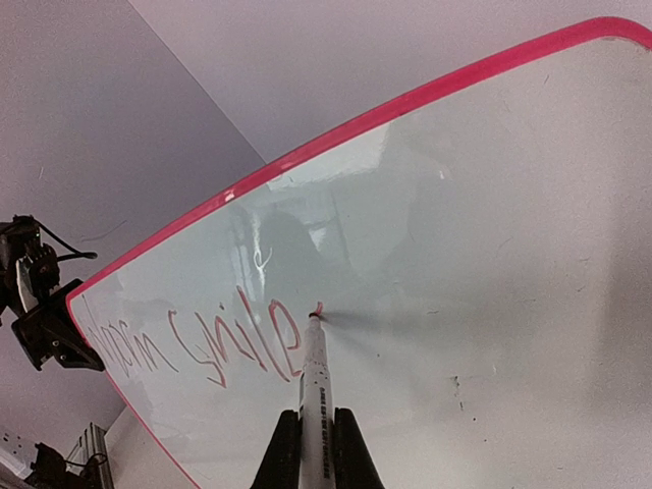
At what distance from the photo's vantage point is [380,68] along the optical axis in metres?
0.393

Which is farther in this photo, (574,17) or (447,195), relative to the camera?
(574,17)

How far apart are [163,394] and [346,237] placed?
0.693 feet

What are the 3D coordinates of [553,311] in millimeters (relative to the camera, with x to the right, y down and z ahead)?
(83, 23, 103)

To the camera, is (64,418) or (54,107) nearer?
(54,107)

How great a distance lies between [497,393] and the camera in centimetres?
12.3

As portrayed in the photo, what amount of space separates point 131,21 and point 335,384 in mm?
809

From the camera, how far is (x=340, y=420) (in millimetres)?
83

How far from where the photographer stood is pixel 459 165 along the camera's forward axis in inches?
3.97

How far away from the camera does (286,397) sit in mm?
175

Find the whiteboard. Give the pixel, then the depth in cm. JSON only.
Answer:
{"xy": [458, 255], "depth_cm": 11.2}

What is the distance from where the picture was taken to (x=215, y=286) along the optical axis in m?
0.165

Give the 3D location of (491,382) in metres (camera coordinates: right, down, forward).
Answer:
(0.070, 0.055, 0.122)

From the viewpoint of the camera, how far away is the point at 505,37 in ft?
0.851

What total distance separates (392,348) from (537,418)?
0.242 ft

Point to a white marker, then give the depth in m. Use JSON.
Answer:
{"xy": [314, 392], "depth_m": 0.099}

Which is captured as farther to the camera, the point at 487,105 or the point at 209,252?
the point at 209,252

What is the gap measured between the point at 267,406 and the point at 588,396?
0.538 ft

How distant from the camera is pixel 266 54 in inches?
19.56
